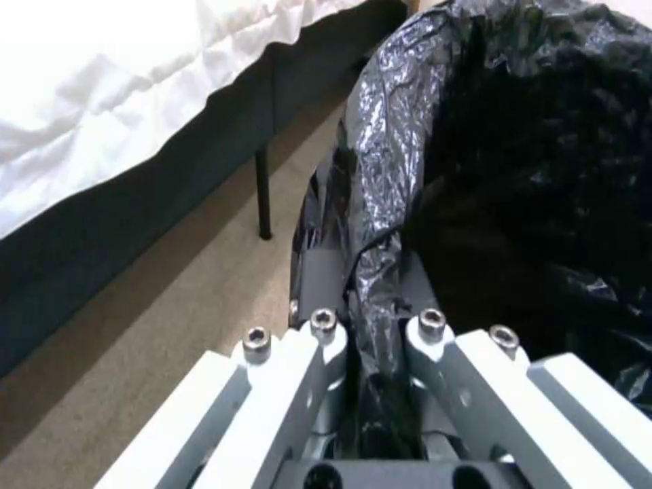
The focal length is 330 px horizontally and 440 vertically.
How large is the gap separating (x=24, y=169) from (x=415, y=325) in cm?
27.4

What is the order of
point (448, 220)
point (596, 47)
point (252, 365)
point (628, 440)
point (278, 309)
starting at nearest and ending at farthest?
point (628, 440), point (252, 365), point (596, 47), point (448, 220), point (278, 309)

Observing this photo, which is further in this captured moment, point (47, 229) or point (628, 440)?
point (47, 229)

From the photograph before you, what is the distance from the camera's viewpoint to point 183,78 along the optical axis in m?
0.315

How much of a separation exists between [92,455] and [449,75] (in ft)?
1.810

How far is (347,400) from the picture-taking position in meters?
0.098

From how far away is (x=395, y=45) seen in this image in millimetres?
130

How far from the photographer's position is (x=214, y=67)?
356 mm

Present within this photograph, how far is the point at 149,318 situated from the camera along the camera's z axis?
1.939 feet

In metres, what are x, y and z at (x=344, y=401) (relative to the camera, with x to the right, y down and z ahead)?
(0.006, 0.035, 0.097)

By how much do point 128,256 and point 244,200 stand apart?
458 millimetres

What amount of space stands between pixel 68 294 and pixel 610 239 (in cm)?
44.6

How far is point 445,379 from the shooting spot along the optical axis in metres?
0.083

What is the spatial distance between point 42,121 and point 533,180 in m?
0.313

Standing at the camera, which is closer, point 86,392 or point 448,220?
point 448,220

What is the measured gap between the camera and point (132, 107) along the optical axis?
0.894ft

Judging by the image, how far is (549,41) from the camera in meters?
0.155

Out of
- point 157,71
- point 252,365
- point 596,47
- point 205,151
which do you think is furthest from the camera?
point 205,151

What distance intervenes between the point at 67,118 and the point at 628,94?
338mm

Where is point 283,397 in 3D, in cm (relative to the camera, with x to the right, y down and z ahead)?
(-0.9, 2.5, 7.1)

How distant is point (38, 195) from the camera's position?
0.789ft

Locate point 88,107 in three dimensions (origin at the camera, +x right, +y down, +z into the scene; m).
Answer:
(-0.175, -0.076, 0.244)

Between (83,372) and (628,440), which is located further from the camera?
(83,372)
